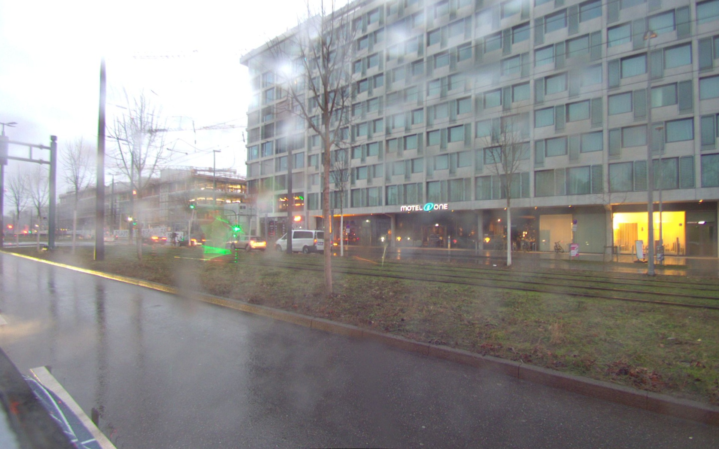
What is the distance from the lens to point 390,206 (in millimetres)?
45809

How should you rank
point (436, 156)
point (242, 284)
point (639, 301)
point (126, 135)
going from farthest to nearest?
point (436, 156) → point (126, 135) → point (242, 284) → point (639, 301)

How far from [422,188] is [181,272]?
109 ft

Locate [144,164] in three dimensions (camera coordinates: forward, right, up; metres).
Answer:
(14.24, -7.98, 2.19)

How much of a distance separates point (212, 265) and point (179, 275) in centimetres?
388

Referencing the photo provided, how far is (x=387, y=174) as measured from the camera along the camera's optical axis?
1814 inches

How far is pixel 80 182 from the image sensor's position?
20.8m

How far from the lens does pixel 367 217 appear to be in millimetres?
50508

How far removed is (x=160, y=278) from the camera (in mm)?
10690

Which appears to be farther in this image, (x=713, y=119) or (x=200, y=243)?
(x=200, y=243)

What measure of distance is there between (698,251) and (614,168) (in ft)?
35.5

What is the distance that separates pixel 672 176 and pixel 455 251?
61.4 ft

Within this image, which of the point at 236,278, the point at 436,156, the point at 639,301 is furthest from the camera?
the point at 436,156

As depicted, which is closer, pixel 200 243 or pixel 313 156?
pixel 200 243

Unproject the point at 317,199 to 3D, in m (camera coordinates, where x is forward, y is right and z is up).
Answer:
(54.12, -5.28, 3.29)

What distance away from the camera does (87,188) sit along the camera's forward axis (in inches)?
843

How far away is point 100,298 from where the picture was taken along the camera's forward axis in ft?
27.4

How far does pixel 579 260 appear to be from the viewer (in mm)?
27129

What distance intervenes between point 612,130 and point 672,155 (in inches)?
179

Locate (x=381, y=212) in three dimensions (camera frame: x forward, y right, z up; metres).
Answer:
(46.31, 3.39, 1.32)

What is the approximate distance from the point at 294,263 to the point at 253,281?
6279 millimetres

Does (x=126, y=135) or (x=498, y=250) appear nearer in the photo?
(x=126, y=135)

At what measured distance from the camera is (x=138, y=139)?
14.0 metres
